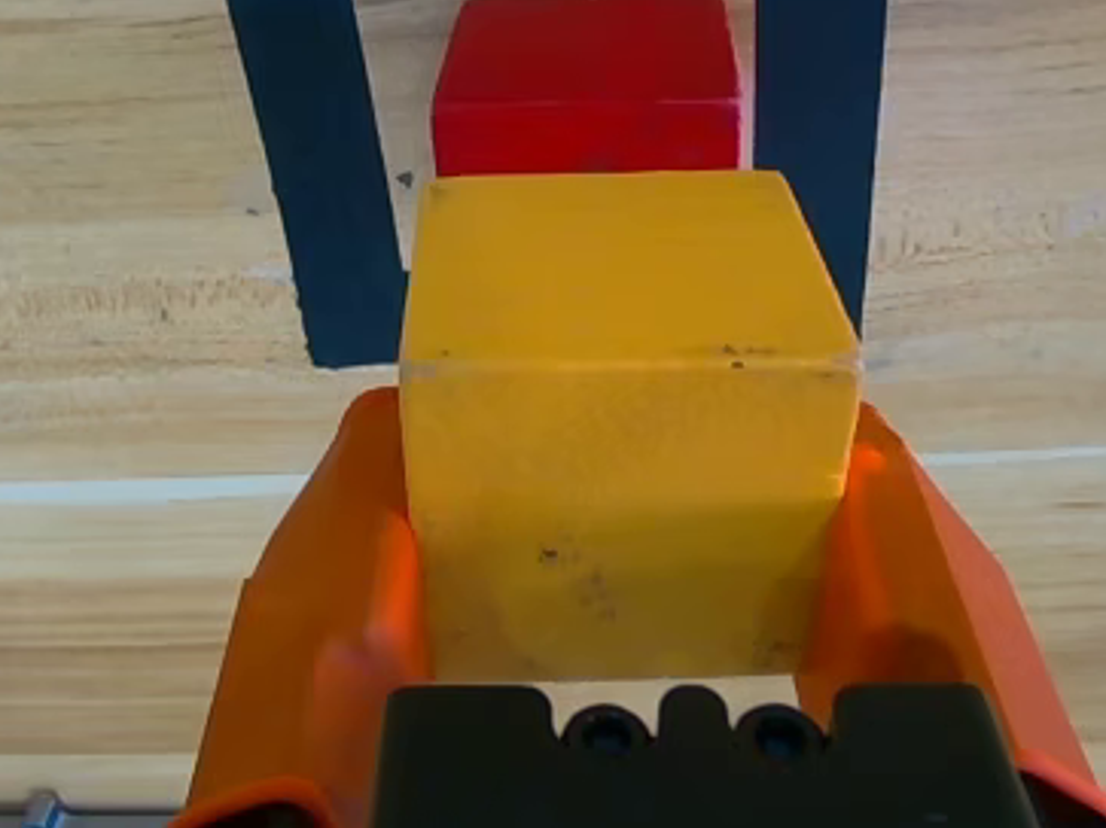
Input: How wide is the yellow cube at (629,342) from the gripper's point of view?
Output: 4.3 cm
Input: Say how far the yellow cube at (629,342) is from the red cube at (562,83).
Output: 5.7 cm
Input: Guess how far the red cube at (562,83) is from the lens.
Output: 15.6 cm
